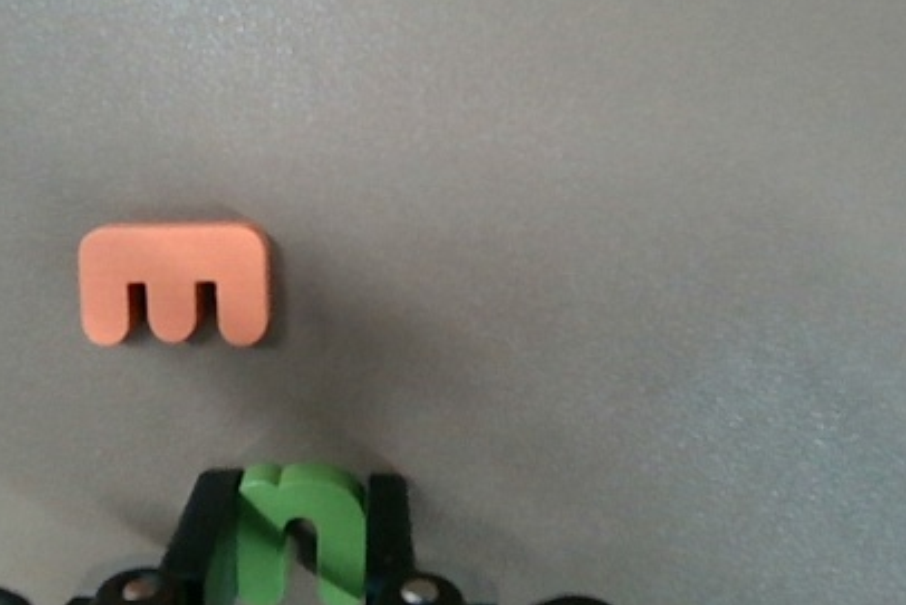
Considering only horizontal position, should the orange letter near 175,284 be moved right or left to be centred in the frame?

Right.

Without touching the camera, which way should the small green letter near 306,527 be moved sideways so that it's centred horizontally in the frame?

Right.

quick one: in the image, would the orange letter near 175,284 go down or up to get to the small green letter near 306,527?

Down.

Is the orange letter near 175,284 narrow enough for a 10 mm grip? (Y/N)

N.

